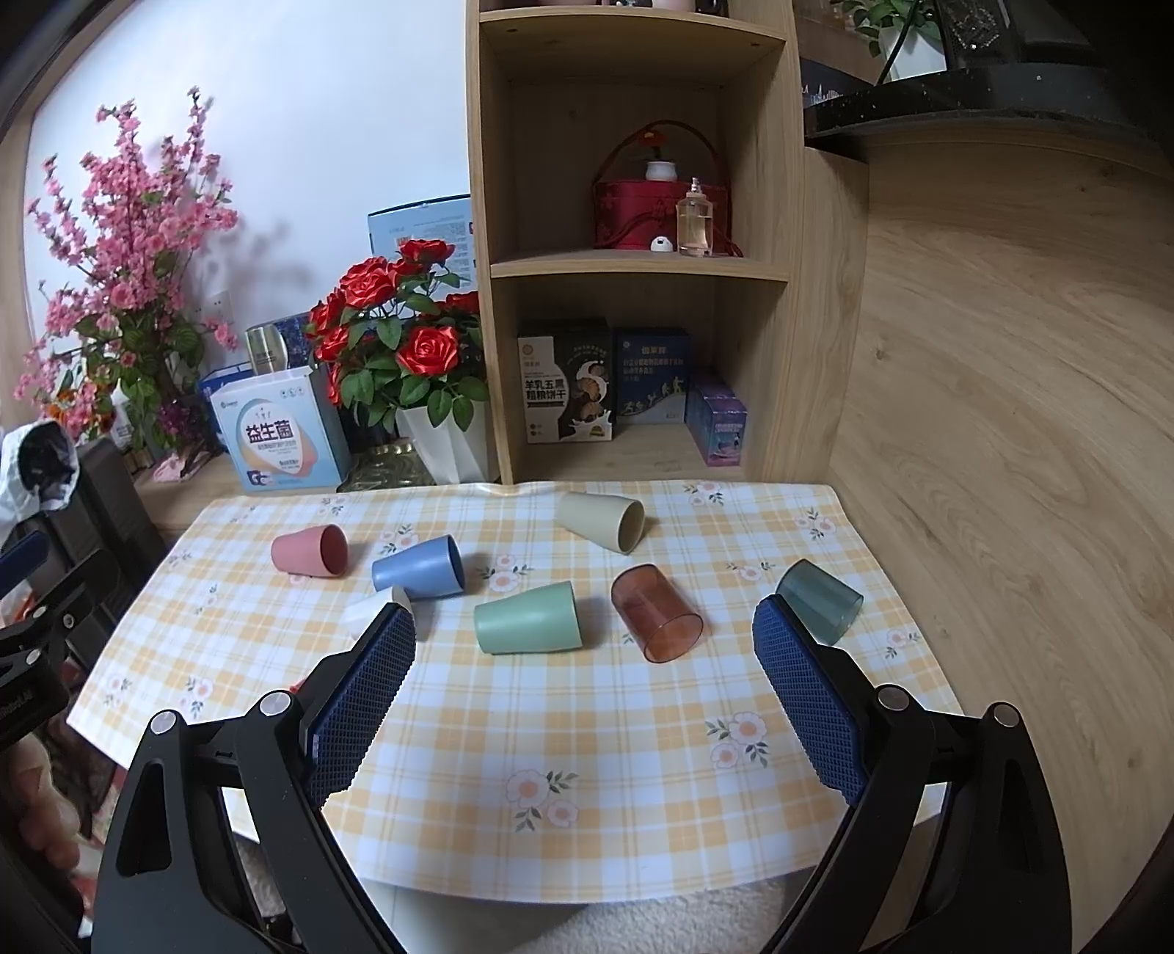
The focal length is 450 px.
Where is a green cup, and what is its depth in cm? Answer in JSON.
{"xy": [536, 621], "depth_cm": 43.1}
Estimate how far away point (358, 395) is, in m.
0.526
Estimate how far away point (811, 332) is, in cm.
57.2
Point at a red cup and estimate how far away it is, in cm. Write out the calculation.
Pixel: (646, 601)
Endpoints: (628, 629), (680, 596)
Apparent span = √((680 − 628)² + (629 − 596)²) = 62 px
True span ≈ 6.2 cm
Distance = focal length × true span / apparent span = 450 × 6.2 / 62 = 45.0 cm
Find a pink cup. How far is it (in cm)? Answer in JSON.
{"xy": [315, 551], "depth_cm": 51.4}
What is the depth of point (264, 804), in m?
0.043
